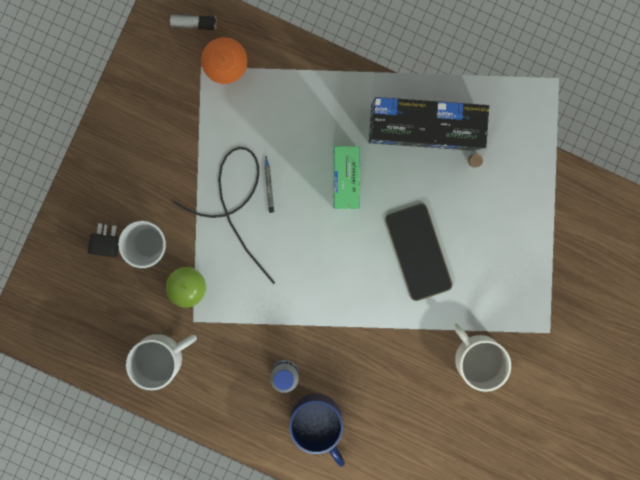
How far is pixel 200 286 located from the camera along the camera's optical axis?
2.820m

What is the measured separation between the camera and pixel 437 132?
2.651 m

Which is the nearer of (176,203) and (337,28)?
(176,203)

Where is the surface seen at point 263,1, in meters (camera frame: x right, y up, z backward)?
(-0.107, 0.451, -3.502)

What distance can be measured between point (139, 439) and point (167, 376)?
0.687 m

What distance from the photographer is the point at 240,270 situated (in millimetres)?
2868

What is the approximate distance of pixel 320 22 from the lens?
137.92 inches

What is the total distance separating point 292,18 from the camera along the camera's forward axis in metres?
3.503

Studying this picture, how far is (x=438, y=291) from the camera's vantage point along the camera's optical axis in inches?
112.64

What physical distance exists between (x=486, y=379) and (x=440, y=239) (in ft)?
0.750

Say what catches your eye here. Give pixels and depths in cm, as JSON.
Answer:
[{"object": "mug", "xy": [317, 426], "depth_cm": 287.2}]

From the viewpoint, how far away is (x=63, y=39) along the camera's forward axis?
3.504 meters

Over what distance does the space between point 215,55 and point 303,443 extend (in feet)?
1.988

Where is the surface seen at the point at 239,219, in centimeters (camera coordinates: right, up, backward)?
(-12.5, 3.2, -286.6)

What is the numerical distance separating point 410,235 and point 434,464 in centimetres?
35.9

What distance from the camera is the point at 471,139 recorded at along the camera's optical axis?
104.37 inches

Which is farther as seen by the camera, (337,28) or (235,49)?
(337,28)
